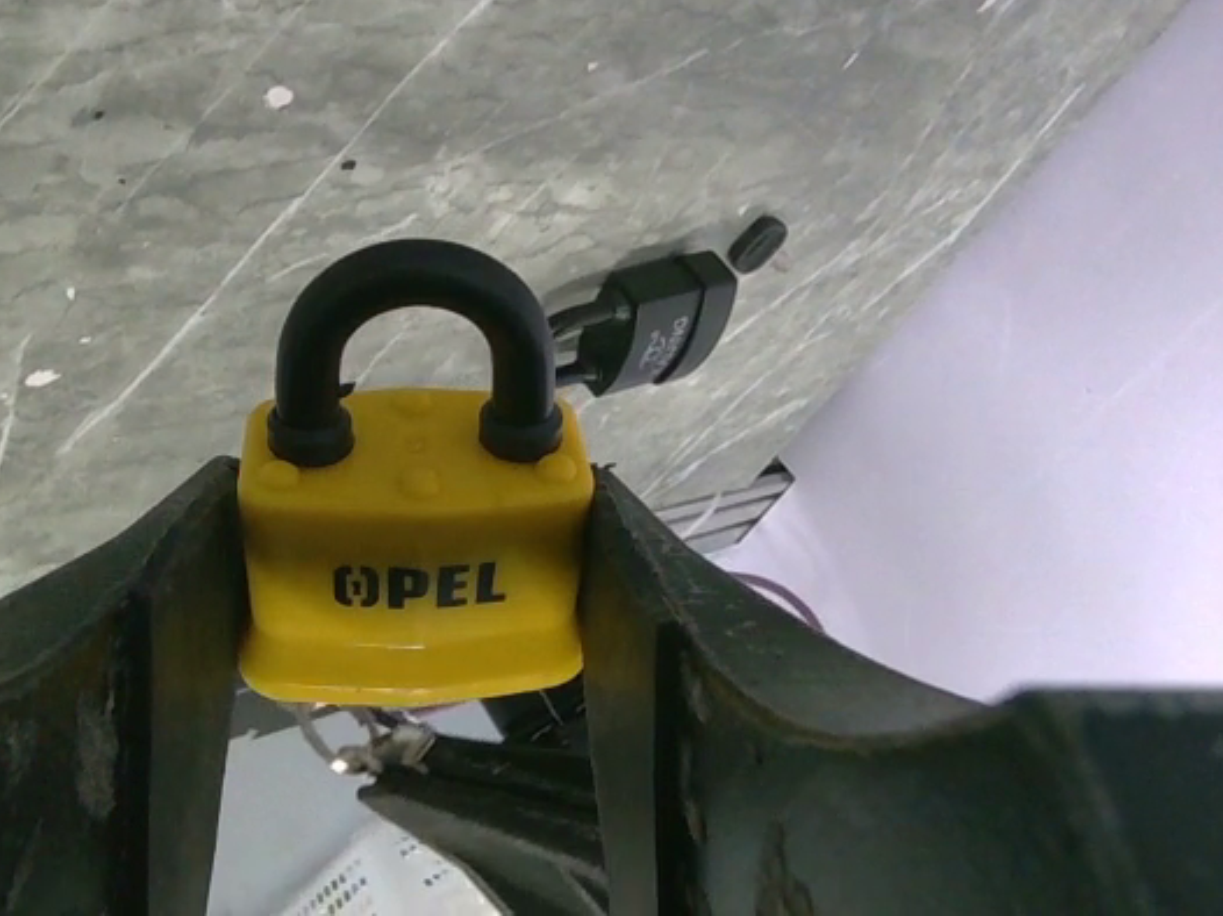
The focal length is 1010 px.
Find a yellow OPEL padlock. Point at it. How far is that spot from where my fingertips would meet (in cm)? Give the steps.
Where the fingertips would meet: pixel (421, 482), depth ≈ 14.9 cm
Yellow OPEL padlock: pixel (412, 487), depth ≈ 12.1 cm
Forward = object depth - fingertip depth = 12.1 - 14.9 = -2.8 cm
Right of the fingertips ≈ 0.0 cm
Down from the fingertips ≈ -0.3 cm
Distance = sqrt(forward^2 + right^2 + down^2) = sqrt((-2.8)^2 + 0.0^2 + (-0.3)^2) = 2.8 cm
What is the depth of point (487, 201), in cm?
30.4
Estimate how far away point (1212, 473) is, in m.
0.546
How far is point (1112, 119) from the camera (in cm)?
57.2
